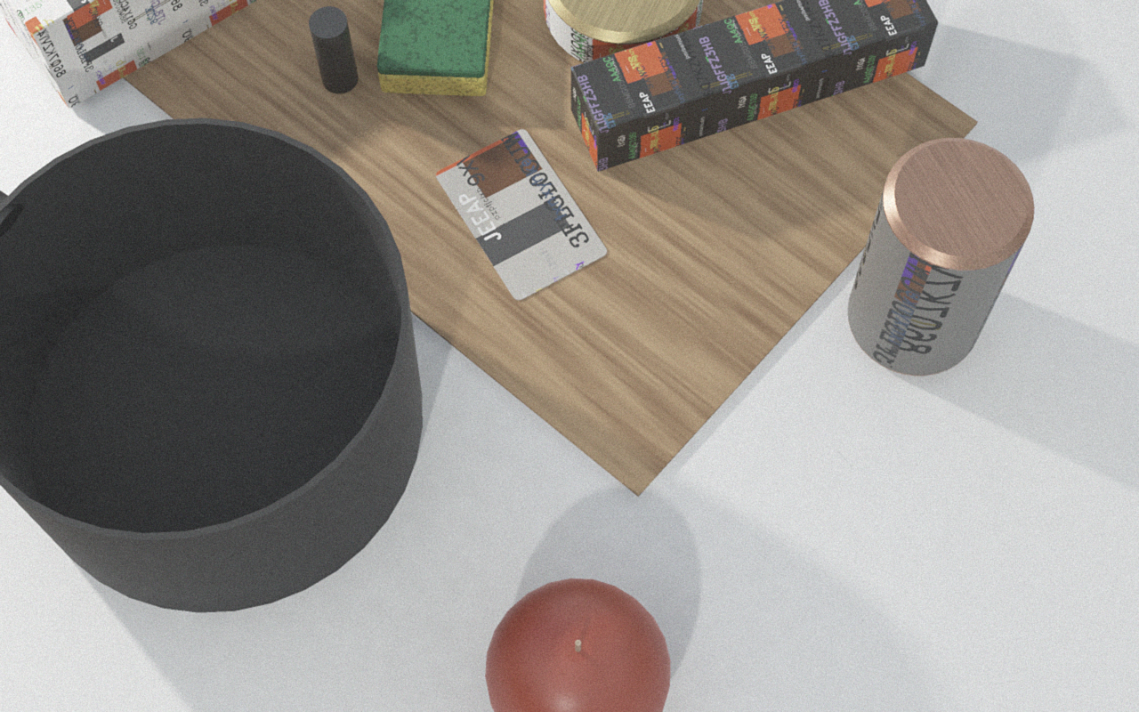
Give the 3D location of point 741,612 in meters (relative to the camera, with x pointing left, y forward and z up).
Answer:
(-0.080, 0.823, -0.119)

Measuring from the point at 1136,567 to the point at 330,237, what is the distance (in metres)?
0.413

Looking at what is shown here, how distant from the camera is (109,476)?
33.39 inches

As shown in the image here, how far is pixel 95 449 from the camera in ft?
2.802

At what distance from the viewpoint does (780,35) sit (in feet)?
2.961

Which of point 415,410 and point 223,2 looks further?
point 223,2

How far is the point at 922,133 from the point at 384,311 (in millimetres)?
295

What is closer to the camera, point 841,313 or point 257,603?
point 257,603

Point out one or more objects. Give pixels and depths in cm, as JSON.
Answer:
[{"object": "box", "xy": [742, 71], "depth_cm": 89.3}, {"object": "card", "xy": [521, 214], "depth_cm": 90.7}]

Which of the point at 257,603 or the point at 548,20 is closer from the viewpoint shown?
the point at 257,603

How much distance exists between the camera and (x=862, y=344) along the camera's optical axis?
0.870 metres

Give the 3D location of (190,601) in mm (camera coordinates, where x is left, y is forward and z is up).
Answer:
(172, 805, -111)

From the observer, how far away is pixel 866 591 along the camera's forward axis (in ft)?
2.715

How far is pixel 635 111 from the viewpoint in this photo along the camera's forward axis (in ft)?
2.900

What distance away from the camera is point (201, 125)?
31.52 inches

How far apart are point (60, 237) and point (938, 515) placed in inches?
17.09

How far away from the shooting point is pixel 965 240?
76.6 centimetres

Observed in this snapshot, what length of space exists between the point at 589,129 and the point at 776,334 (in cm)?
14.1
